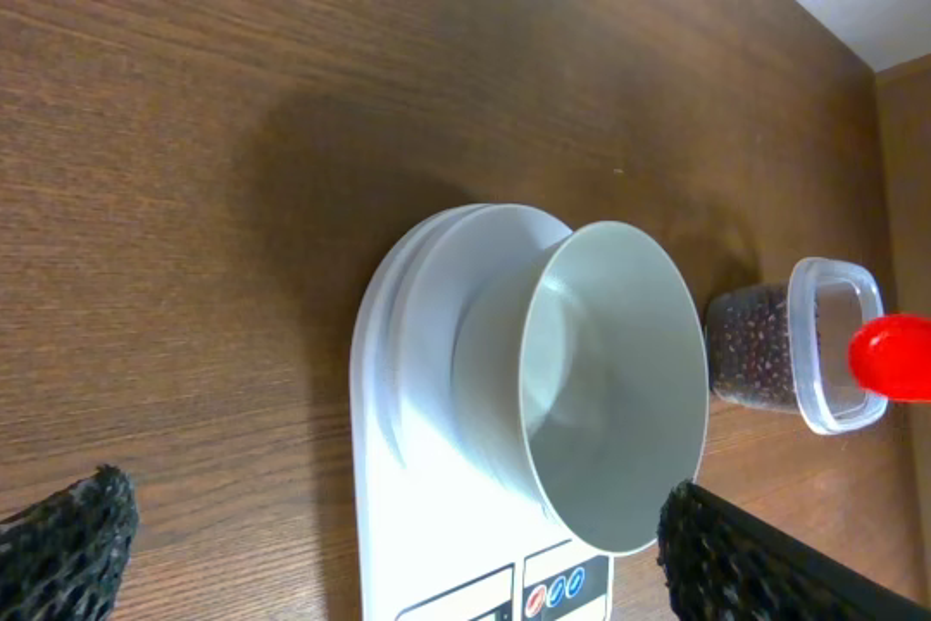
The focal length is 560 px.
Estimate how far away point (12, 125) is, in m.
0.169
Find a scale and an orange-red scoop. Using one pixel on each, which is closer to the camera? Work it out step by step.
Scale: at (469, 559), depth ≈ 23.5 cm
Orange-red scoop: at (902, 351), depth ≈ 35.2 cm
Compare the depths: 23.5 < 35.2
Closer: scale
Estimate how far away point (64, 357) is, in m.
0.173
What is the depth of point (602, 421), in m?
0.254
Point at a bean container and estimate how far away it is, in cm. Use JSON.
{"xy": [783, 326], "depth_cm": 35.8}
